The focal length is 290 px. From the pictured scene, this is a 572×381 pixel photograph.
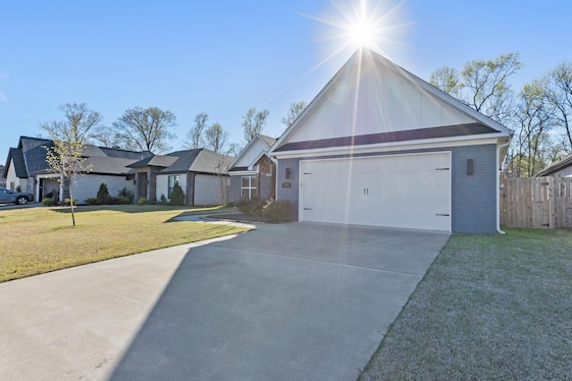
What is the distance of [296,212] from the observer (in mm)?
11663

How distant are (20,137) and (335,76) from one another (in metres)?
34.5

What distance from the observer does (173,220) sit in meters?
12.5

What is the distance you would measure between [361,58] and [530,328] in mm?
9837

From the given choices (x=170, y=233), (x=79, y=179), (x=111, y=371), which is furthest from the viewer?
(x=79, y=179)

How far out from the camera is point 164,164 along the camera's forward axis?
1000 inches

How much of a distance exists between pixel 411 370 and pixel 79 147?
14.2 metres

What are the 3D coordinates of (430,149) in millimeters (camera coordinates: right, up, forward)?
(4449, 1270, 8904)

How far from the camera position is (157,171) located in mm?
24859

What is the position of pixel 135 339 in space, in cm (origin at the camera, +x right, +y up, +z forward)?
(-139, -138, 277)

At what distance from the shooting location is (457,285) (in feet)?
12.6

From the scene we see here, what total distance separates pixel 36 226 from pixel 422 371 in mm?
13687

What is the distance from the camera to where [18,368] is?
2.36 m

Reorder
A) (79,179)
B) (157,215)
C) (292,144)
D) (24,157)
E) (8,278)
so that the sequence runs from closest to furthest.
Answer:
1. (8,278)
2. (292,144)
3. (157,215)
4. (79,179)
5. (24,157)

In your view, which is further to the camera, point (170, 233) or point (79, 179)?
point (79, 179)

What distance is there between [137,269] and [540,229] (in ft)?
36.9

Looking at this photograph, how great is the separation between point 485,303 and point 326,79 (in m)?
9.59

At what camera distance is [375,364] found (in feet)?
7.34

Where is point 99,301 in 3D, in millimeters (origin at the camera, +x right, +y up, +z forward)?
(-2323, -1379, 3754)

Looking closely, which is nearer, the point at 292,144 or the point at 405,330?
the point at 405,330

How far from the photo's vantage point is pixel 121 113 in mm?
41646

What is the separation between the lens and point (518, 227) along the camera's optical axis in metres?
9.41

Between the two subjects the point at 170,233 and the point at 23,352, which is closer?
the point at 23,352
